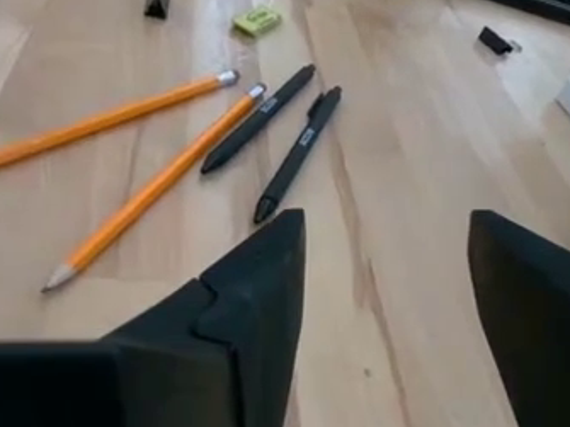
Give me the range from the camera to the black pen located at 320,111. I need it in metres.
0.352 m
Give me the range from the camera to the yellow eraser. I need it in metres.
0.414 m
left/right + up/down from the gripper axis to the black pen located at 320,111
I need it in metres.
left by 0.019 m / down by 0.053 m
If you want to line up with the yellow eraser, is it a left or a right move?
left
